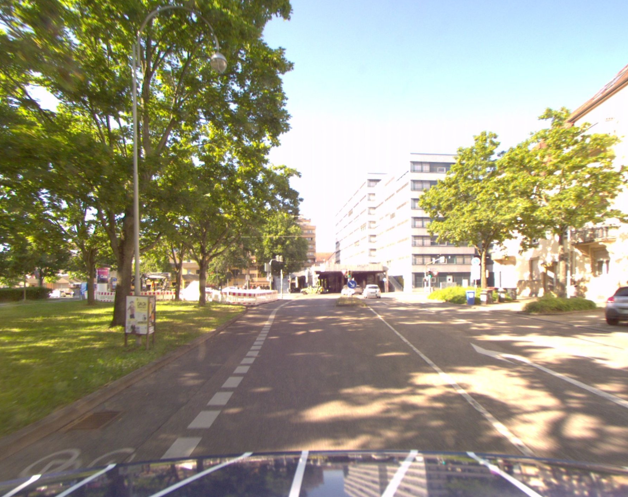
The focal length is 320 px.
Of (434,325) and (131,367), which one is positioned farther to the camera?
(434,325)

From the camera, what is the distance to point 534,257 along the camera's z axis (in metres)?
31.8

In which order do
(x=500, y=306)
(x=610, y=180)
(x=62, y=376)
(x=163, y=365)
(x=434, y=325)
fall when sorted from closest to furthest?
1. (x=62, y=376)
2. (x=163, y=365)
3. (x=434, y=325)
4. (x=610, y=180)
5. (x=500, y=306)

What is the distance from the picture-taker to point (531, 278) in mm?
31984

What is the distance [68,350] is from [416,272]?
64540 millimetres

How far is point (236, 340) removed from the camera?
9.73 metres

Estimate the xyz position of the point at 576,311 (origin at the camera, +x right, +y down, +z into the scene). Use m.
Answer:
(13.39, 3.31, 16.58)

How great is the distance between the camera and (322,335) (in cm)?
1038

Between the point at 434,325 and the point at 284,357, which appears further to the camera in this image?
the point at 434,325

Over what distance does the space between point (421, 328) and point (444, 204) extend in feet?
59.0

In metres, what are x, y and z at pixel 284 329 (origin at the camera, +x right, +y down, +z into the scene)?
(-1.14, 3.06, 11.70)

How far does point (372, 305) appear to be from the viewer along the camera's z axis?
2324 cm

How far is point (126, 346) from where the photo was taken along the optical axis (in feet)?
27.0

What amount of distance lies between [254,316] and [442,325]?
9.42 meters

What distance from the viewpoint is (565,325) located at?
12.9 meters

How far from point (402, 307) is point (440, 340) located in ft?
43.3

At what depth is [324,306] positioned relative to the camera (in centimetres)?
2308

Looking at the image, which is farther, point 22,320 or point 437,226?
point 437,226

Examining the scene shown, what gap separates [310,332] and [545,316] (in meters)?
12.0

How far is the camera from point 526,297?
29940mm

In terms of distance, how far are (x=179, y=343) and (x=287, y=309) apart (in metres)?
13.1

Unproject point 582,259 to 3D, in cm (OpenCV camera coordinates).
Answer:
(2042, 96, 2518)

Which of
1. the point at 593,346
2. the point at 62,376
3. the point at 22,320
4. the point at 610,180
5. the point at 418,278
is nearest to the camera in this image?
the point at 62,376
